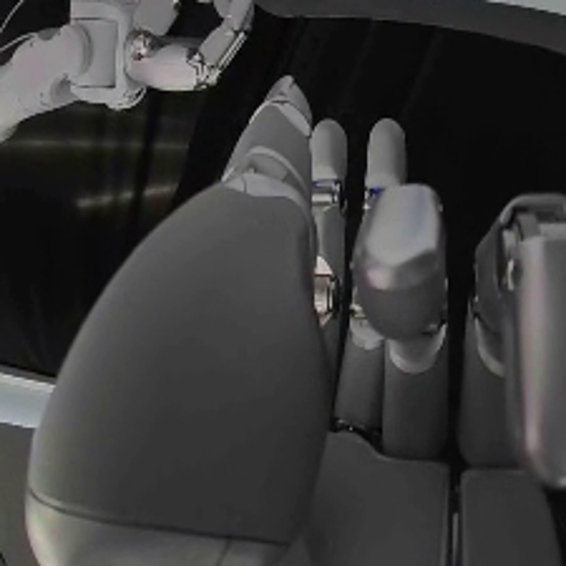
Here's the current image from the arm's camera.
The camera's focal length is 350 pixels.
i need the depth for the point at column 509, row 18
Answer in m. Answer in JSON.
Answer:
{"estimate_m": 0.192}
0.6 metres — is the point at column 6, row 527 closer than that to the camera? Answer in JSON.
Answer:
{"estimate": false}
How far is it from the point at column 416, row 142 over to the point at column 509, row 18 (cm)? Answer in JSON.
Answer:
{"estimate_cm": 32.6}
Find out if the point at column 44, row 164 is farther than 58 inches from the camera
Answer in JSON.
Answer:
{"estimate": false}
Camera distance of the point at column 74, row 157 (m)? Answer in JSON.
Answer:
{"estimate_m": 0.834}
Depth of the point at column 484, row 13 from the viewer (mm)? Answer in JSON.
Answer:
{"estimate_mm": 209}
